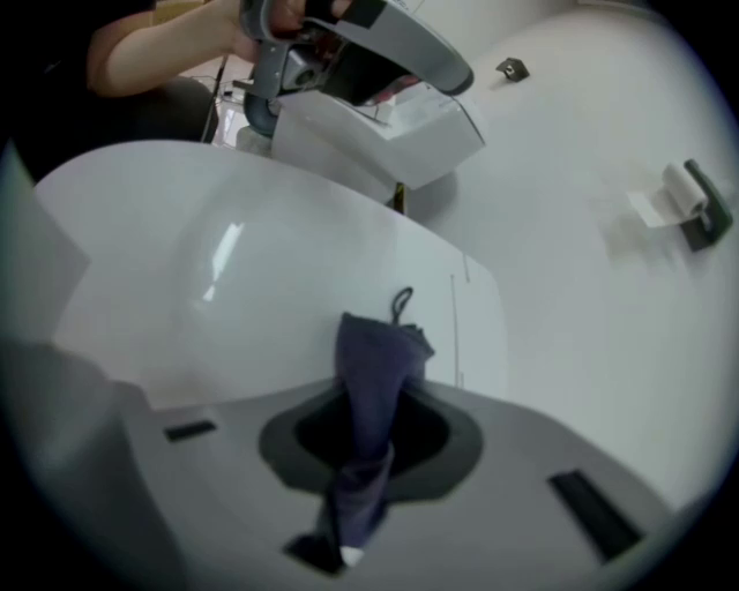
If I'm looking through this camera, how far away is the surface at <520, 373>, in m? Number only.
0.31
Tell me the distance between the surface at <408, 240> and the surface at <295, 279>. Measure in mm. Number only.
115
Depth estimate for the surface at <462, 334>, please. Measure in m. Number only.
0.19
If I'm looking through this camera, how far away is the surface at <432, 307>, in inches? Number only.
7
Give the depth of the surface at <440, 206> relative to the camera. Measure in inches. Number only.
28
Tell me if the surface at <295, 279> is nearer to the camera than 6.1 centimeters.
No.
